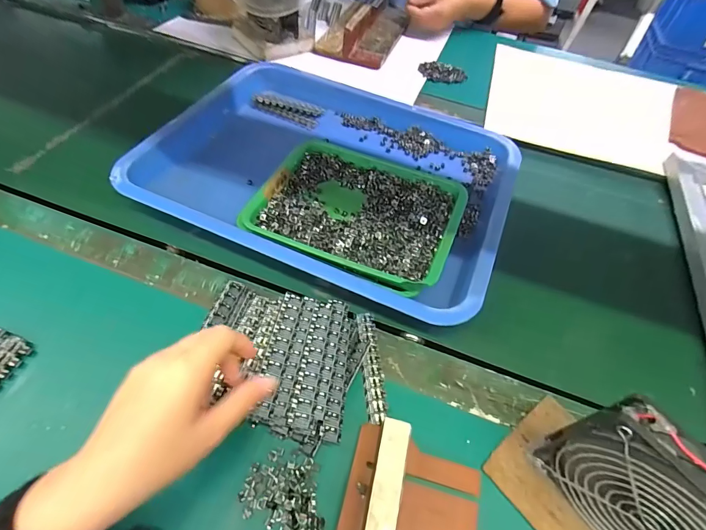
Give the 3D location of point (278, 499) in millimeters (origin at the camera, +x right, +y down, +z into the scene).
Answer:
(-56, 174, 284)

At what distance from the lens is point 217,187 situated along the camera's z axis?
488 millimetres

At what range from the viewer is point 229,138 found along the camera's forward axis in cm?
57.5

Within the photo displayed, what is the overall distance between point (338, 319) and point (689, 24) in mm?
2381

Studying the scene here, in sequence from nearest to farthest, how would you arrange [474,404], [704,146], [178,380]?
[178,380]
[474,404]
[704,146]

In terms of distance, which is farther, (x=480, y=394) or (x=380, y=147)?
(x=380, y=147)

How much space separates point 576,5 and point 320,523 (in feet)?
7.876

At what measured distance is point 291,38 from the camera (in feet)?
2.203

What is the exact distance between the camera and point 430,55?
744 mm

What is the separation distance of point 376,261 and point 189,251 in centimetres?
21.8

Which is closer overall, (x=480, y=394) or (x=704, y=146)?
(x=480, y=394)

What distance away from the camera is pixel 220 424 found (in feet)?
0.798

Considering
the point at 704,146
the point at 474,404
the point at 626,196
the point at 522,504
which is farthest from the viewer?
the point at 704,146

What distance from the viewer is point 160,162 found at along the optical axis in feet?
1.586

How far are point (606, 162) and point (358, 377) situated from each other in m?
0.555

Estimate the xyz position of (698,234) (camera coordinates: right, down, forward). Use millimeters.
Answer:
(421, -38, 467)

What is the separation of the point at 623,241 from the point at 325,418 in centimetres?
42.6

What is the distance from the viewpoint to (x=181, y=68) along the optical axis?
0.640 m

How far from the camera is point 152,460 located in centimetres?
21.3

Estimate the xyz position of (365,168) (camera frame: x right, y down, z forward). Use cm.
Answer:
(1.6, -12.2, 48.2)

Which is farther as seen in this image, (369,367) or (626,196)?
(626,196)

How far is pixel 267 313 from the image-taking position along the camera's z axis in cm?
35.5

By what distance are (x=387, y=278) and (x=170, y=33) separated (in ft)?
2.122
